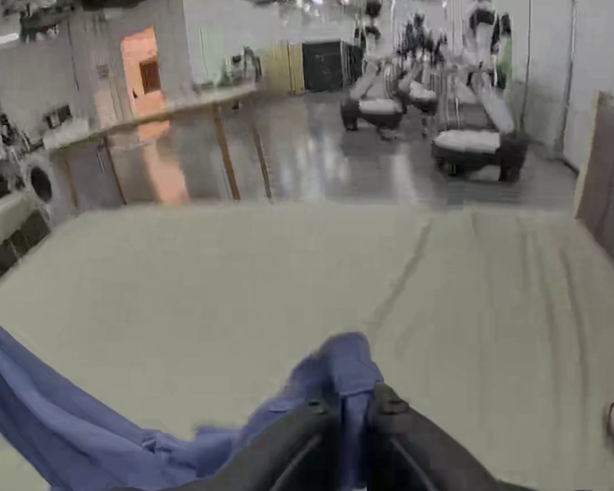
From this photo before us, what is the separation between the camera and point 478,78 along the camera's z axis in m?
1.808

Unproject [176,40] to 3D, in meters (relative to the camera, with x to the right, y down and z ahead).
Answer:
(-3.011, -4.417, 5.733)

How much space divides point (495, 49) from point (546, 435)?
2237 mm

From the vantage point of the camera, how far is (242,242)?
2.735ft

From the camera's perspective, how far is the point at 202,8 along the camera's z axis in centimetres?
581.6

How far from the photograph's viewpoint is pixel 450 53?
65.53 inches

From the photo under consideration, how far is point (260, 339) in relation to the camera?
53.7 cm

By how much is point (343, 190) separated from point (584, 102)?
220.5 cm

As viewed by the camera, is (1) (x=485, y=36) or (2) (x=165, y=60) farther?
(2) (x=165, y=60)

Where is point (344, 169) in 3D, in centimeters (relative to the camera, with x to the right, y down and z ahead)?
(30.3, -64.3, 263.5)

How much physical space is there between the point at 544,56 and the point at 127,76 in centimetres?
827.1

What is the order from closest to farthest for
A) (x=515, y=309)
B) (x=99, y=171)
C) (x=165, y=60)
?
(x=515, y=309) < (x=99, y=171) < (x=165, y=60)

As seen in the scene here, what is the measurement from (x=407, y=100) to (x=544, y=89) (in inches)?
74.80

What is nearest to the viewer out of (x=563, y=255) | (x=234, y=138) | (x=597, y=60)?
(x=563, y=255)

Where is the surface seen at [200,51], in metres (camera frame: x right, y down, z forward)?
(-2.559, -4.344, 6.189)

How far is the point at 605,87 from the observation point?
143.8cm

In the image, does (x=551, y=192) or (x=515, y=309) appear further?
(x=551, y=192)

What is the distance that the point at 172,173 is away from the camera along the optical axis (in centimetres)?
348.6

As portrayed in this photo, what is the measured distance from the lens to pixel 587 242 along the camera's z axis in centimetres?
59.5

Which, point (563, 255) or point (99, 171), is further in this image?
point (99, 171)

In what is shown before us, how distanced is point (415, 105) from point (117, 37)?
7070mm

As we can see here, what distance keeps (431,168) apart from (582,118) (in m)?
1.463

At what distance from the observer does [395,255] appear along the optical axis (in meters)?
0.691
